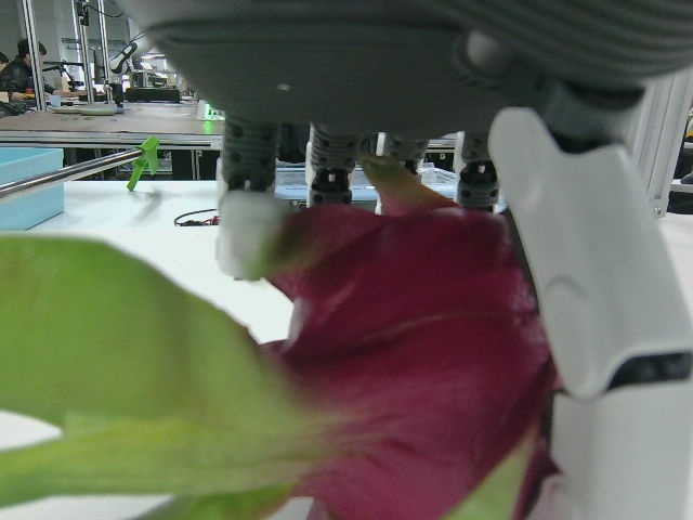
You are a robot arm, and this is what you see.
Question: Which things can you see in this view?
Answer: There is a robotic hand, a dragon fruit, a white table, a light blue bin, a metal rod, a green clamp-like piece, a thin dark cable, and workbenches in the background.

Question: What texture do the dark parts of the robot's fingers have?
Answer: Ridged, with raised bands

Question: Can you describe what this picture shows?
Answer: A robotic hand with white and black fingers is gripping a dragon fruit above a white table in a lab or workshop.

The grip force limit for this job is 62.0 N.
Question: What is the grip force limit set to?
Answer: The grip force limit is set to 62.0 N.

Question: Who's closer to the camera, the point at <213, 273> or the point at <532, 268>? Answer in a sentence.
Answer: Between the point at <213, 273> and the point at <532, 268>, the one closer to the camera is the point at <532, 268>.

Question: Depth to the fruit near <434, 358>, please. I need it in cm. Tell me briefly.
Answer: The depth of the fruit near <434, 358> is 10.1 cm.

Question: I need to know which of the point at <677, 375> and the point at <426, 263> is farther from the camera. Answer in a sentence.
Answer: Of the two, the point at <677, 375> and the point at <426, 263>, the farther is the point at <426, 263>.

